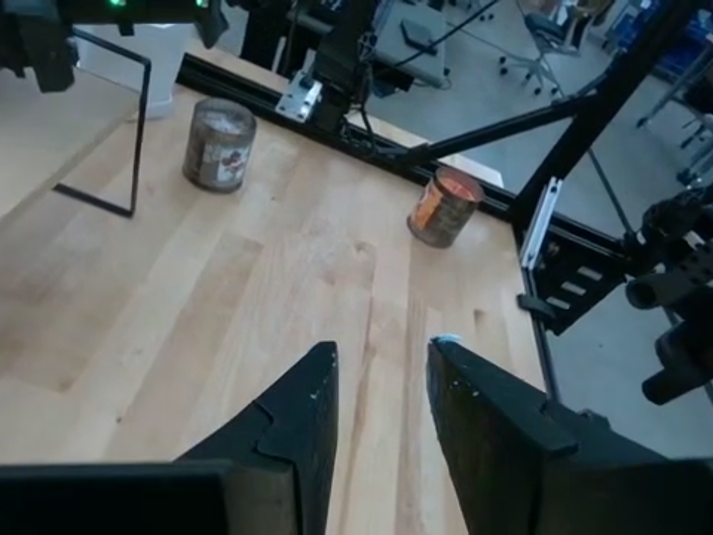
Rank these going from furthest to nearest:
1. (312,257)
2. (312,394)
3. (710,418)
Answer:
(710,418)
(312,257)
(312,394)

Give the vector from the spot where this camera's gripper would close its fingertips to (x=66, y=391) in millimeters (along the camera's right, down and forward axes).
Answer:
(-231, 76, 251)

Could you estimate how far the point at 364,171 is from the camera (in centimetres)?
77.3

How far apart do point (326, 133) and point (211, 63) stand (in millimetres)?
226

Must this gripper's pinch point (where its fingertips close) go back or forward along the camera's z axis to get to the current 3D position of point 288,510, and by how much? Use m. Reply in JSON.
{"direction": "back", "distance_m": 0.055}

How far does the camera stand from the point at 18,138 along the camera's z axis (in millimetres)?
323

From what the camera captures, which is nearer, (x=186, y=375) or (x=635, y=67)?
(x=186, y=375)

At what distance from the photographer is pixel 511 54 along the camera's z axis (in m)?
4.666

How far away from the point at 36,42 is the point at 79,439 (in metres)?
0.268

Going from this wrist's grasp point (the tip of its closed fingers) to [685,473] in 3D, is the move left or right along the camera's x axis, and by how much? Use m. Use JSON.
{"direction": "right", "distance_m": 0.021}

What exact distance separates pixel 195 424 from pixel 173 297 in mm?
134

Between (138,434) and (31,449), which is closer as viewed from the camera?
(31,449)

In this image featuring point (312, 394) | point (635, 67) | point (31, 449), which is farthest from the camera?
point (635, 67)

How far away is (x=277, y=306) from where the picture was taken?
506 mm

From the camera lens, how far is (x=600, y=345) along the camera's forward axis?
223.9 cm

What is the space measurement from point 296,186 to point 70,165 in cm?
36.0

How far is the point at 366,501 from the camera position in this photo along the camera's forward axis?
0.397m

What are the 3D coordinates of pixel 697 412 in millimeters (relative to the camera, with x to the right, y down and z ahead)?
(1502, 640, 2167)

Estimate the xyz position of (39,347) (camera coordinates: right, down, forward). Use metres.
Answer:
(-0.258, 0.065, 0.376)

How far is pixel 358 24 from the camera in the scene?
2.215 feet

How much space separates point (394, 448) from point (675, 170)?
16.668 feet

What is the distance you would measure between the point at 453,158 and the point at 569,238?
0.830 ft

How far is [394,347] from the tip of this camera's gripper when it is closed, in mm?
428

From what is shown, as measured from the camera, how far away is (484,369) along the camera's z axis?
0.088 m

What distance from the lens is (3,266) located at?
0.412 metres

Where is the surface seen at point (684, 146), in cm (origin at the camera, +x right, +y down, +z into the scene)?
(332.4, -123.2, 501.6)

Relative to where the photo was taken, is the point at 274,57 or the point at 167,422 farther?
the point at 274,57
